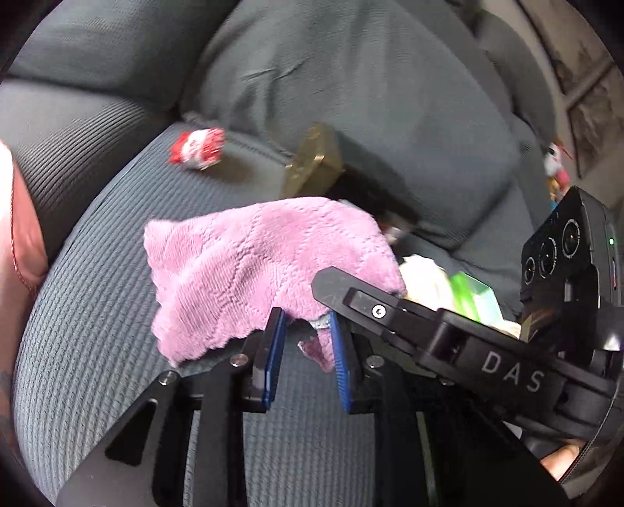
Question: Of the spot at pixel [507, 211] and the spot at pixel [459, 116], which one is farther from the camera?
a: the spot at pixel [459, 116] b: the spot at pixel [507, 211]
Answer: b

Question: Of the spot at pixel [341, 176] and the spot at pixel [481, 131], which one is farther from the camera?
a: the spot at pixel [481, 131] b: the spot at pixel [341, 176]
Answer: a

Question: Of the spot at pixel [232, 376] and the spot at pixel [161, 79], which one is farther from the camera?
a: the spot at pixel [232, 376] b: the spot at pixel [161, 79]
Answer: b

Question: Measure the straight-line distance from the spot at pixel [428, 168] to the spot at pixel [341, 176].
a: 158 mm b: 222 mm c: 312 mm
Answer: b

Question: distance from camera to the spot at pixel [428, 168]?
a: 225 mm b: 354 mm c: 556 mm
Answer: b

